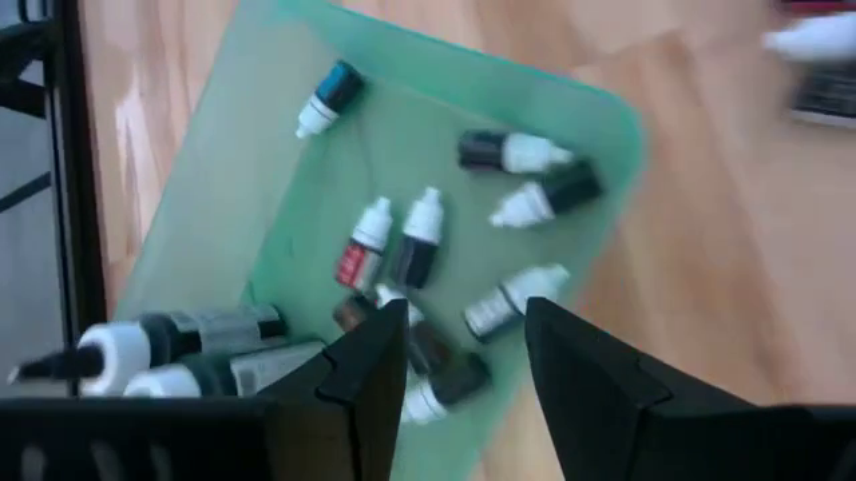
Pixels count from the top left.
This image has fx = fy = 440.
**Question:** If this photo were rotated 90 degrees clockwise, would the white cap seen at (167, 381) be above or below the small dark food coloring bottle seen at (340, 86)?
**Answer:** above

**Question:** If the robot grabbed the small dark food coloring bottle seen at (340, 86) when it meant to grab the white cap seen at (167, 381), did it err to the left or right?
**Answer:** right

